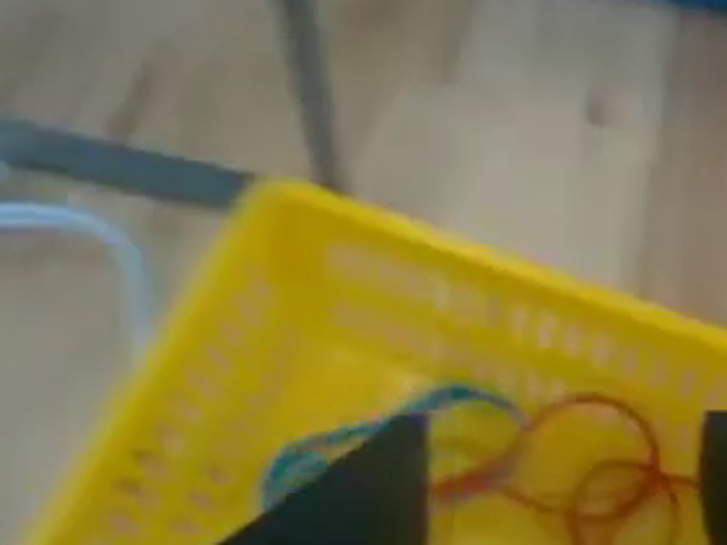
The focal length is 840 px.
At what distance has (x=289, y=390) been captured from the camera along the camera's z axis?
235 mm

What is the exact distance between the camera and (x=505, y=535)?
0.212 meters

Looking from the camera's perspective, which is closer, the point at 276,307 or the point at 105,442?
the point at 105,442

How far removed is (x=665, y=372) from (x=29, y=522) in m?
0.168

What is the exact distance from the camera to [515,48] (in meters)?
0.304

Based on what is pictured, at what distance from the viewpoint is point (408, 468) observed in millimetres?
88

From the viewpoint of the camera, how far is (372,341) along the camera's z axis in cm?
23.6

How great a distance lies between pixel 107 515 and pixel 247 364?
0.050 metres

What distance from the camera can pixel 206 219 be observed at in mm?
277

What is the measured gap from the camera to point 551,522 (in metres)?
0.212

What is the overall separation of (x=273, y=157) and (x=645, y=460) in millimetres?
154

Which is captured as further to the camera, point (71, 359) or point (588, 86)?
point (588, 86)

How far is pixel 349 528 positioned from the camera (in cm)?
7.2

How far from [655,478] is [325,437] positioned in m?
0.089

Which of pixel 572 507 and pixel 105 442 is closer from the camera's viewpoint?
pixel 105 442

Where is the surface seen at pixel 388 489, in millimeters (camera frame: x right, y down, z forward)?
(3, 21, 81)

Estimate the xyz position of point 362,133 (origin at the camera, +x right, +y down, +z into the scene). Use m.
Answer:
(0.001, -0.047, 0.290)

